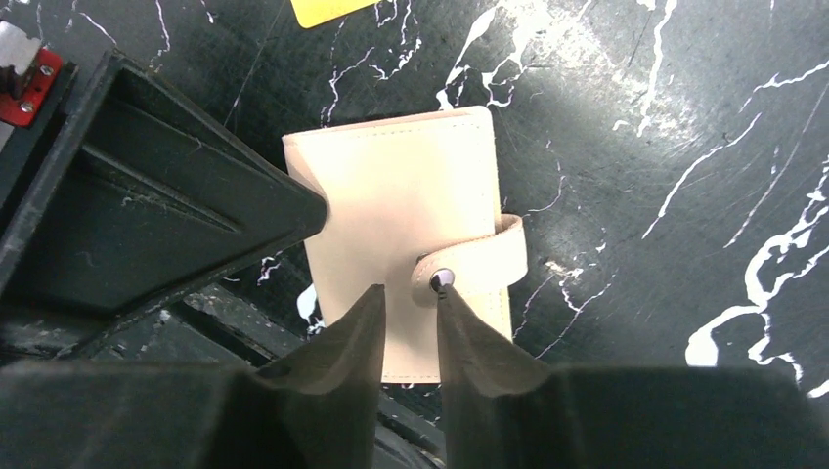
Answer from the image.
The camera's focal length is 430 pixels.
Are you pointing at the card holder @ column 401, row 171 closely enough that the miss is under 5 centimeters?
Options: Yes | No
Yes
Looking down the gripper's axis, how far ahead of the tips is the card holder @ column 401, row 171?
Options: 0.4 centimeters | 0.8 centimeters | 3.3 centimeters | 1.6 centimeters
3.3 centimeters
